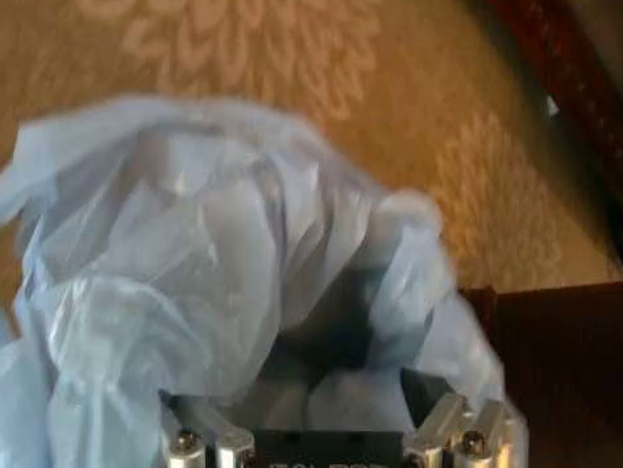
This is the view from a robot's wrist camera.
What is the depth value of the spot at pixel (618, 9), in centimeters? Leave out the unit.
64.3
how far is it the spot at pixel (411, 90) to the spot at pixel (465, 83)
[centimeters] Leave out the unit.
14.7
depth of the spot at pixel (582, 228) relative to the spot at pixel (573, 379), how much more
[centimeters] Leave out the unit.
47.1
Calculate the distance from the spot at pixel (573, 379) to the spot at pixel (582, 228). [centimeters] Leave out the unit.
57.4
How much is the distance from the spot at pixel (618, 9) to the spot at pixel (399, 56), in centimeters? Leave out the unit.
31.6
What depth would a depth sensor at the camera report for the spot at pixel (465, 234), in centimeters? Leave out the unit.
70.3
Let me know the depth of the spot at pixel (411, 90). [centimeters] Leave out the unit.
66.4
